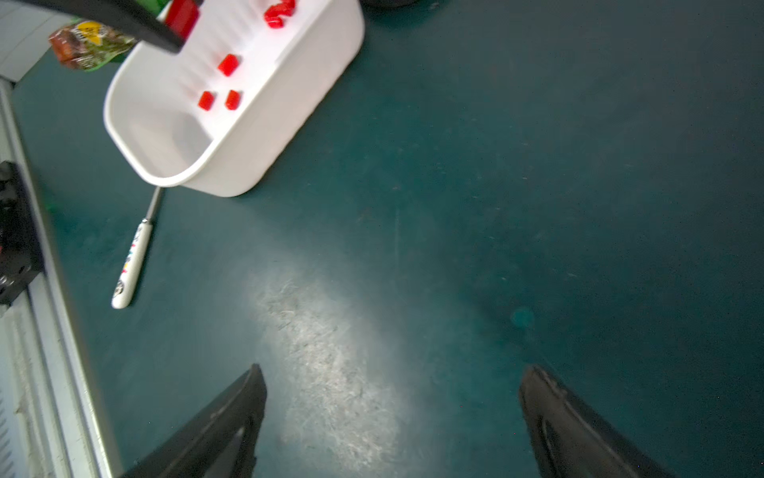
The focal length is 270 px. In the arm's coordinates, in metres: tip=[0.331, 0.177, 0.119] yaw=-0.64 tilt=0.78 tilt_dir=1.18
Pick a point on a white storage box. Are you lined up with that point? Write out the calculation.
White storage box: pixel (211, 151)
Spot straight below the gripper: (423, 351)
Error right in the picture ≈ -0.150 m
Error up in the picture ≈ 0.134 m
Picture right, in the arm's axes = (cos(yaw), sin(yaw)) = (cos(-0.64), sin(-0.64)) = (0.802, -0.597)
Picture up, in the arm's axes = (-sin(yaw), cos(yaw)) = (0.597, 0.802)
Move = error right · picture right + error up · picture up = -0.150 · (0.802, -0.597) + 0.134 · (0.597, 0.802) = (-0.040, 0.197) m
Goal = tip + move = (0.331, 0.177) + (-0.040, 0.197) = (0.291, 0.374) m
Distance to move = √((-0.040)² + 0.197²) = 0.201 m
Lined up (within 0.02 m)? 0.201 ≥ 0.02, so no
